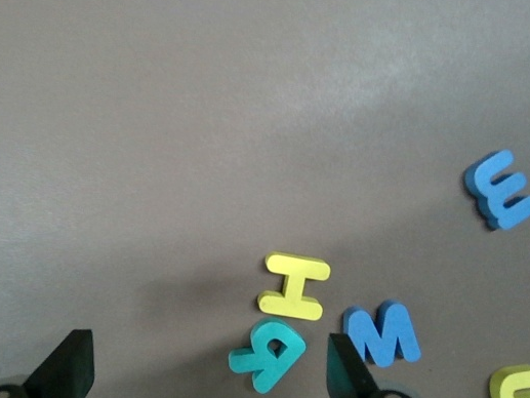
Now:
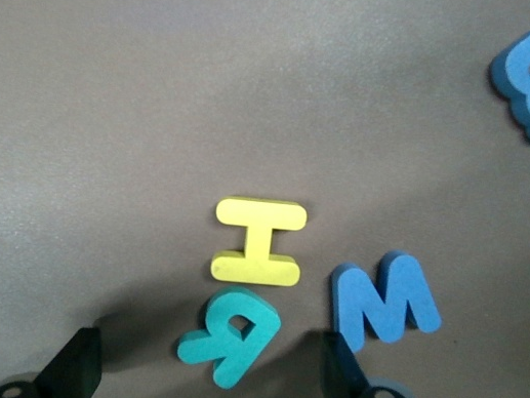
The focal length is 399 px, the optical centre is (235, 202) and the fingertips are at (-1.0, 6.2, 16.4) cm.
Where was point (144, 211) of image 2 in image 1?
[210, 258]
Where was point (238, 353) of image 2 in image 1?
[273, 367]
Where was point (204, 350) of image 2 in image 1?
[248, 363]
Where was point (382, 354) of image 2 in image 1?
[377, 375]
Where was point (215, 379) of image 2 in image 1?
[255, 385]
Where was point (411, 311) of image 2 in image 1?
[399, 345]
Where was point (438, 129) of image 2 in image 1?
[426, 215]
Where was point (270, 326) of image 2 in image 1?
[297, 349]
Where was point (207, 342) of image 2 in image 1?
[251, 357]
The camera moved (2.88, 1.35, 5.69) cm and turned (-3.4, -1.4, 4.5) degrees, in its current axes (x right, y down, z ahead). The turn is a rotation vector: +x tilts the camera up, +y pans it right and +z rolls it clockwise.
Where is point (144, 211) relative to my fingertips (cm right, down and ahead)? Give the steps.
In image 1: (210, 258)
Lens distortion: small
Without the rotation = (210, 258) rotated by (3.4, 1.4, -4.5) degrees = (223, 235)
Shift in x = 223 - 144 = 79 px
Pixels from centre = 223 - 235 = -12 px
Depth = (focal length * move right - pixels from centre * move ahead) / shift = (399 * 2.88 - (-12) * 5.69) / 79 = (1149.12 - (-68.28)) / 79 = 1217.4 / 79 = 15.4 cm
Right of the camera = (x - centre x) * depth / focal length = (144 - 235) * 15.4 / 399 = -3.5 cm
Down from the camera = (y - centre y) * depth / focal length = (211 - 202) * 15.4 / 399 = 0.3 cm
From the fingertips = (right, down, depth) - fingertips = (-3.5, 0.3, 15.4) - (-1.0, 6.2, 16.4) = (-2.5, -5.9, -1.0) cm
Would closing now pinch that exact spot? no
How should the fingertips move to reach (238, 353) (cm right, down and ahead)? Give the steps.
In image 1: (273, 367)
Lens distortion: small
Without the rotation = (273, 367) rotated by (3.4, 1.4, -4.5) degrees = (294, 337)
Shift in x = 294 - 238 = 56 px
Pixels from centre = 294 - 235 = 59 px
Depth = (focal length * move right - pixels from centre * move ahead) / shift = (399 * 2.88 - 59 * 5.69) / 56 = (1149.12 - 335.71) / 56 = 813.41 / 56 = 14.5 cm
Right of the camera = (x - centre x) * depth / focal length = (238 - 235) * 14.5 / 399 = 0.1 cm
Down from the camera = (y - centre y) * depth / focal length = (353 - 202) * 14.5 / 399 = 5.5 cm
From the fingertips = (right, down, depth) - fingertips = (0.1, 5.5, 14.5) - (-1.0, 6.2, 16.4) = (1.1, -0.7, -1.9) cm
Would closing now pinch that exact spot? yes
